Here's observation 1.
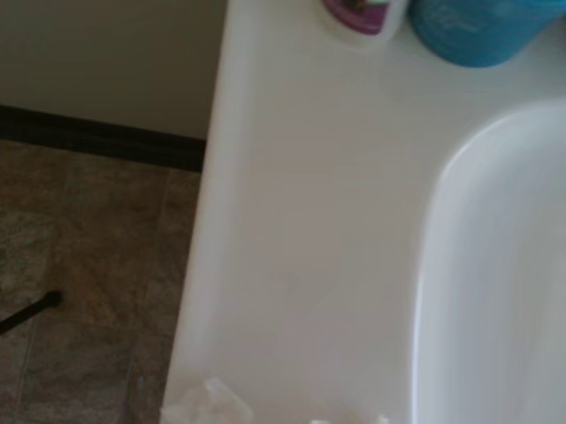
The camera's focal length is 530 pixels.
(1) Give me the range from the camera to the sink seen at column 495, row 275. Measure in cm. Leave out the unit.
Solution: 25.3
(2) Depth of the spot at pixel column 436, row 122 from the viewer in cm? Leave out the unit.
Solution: 25.2
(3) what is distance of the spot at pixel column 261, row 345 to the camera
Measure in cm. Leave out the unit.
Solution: 23.2
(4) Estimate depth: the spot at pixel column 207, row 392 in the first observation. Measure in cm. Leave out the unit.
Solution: 22.7
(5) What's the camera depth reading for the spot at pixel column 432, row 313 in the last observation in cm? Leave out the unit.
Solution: 24.4
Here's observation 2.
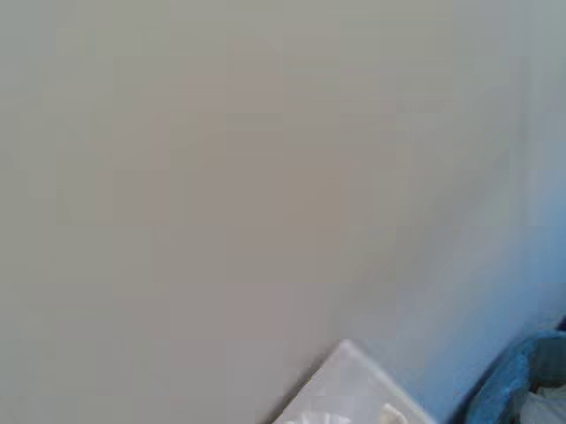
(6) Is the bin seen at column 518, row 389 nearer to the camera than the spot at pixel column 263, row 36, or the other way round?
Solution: spot at pixel column 263, row 36
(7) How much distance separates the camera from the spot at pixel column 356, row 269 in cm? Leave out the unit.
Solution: 49.5
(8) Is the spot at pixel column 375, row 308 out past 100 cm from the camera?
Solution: no
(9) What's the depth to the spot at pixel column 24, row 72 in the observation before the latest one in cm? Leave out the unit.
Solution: 76.3
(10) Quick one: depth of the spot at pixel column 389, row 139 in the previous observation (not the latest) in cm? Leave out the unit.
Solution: 24.9
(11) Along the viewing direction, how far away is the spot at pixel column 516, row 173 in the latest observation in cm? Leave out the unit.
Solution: 64.2
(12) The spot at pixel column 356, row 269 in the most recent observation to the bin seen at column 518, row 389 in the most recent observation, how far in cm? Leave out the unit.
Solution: 61.7
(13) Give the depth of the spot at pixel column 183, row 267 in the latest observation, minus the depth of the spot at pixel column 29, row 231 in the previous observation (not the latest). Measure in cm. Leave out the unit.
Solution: -70.4
